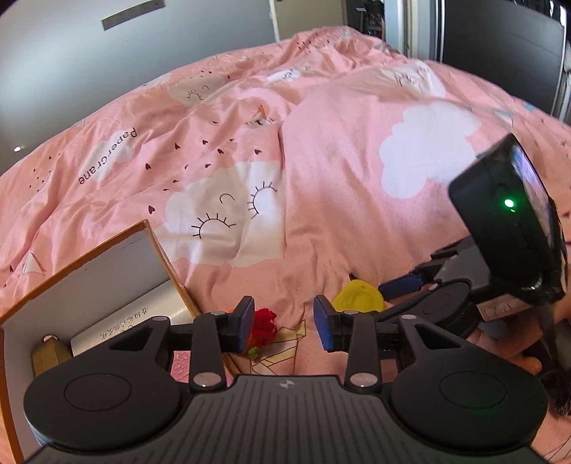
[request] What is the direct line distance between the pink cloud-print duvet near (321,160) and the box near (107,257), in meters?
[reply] 0.267
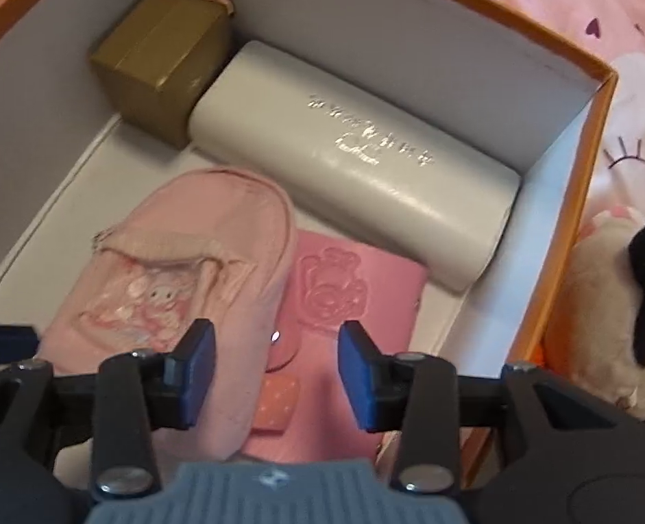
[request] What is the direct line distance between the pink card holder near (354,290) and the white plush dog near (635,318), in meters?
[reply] 0.118
